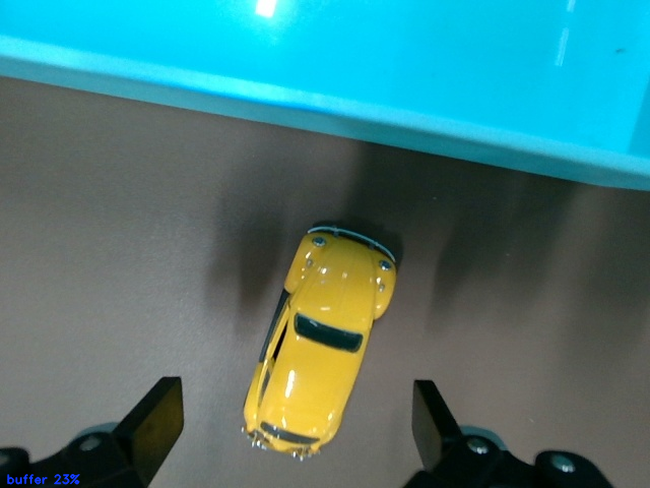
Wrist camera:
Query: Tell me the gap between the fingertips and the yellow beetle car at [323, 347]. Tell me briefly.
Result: About 2.0 centimeters.
